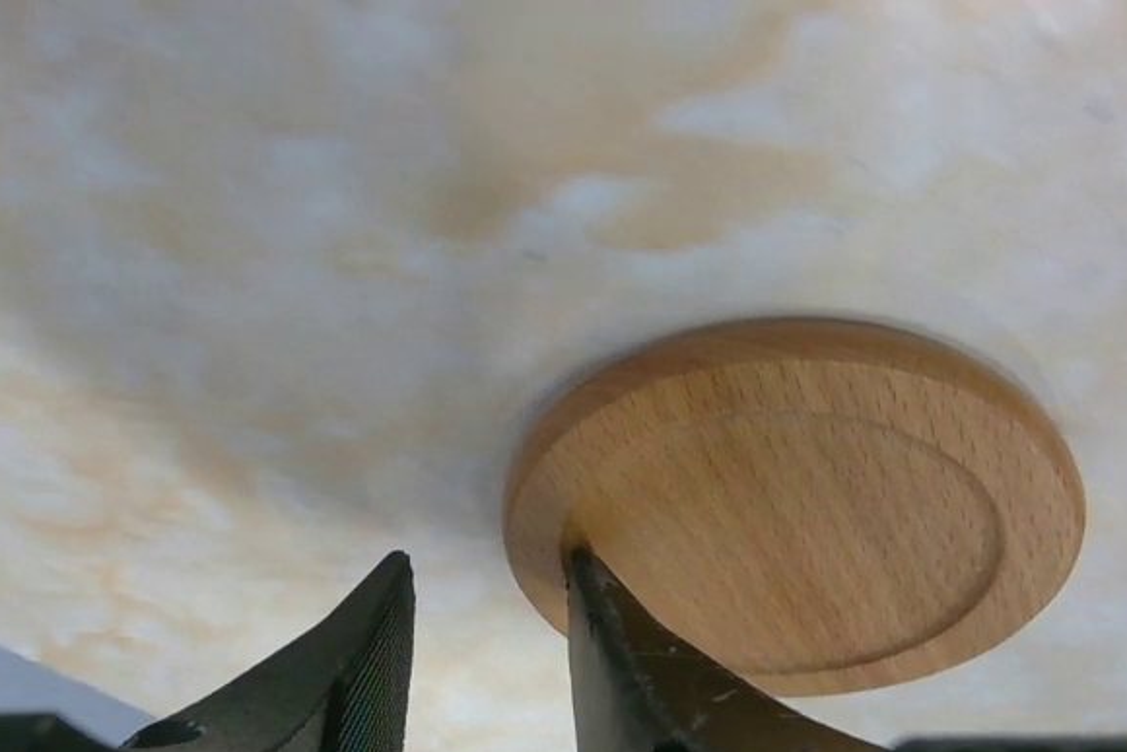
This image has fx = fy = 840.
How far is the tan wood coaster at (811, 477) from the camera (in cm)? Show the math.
Actual span ≈ 8.5 cm
Edges: (506, 507), (1083, 507)
Apparent span = 1083 − 506 = 577 px
Depth = focal length × actual span ÷ apparent span = 840 × 8.5 ÷ 577 = 12.4 cm
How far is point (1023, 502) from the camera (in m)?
0.12
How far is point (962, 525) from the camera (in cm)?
12.4
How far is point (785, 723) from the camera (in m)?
0.07
